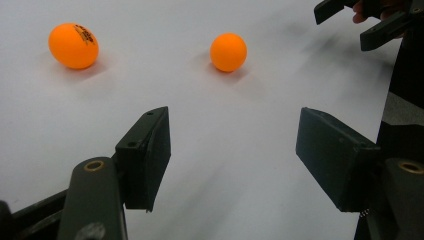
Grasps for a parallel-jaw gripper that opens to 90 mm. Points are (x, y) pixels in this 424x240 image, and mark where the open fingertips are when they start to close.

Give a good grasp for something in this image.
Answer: [[33, 57], [121, 58]]

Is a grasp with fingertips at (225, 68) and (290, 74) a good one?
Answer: No

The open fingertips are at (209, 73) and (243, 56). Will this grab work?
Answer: Yes

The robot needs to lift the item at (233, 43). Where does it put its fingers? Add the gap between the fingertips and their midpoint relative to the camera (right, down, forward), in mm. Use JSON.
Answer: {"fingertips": [[190, 58], [257, 63]], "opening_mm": 77, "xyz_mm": [15, -67, 245]}

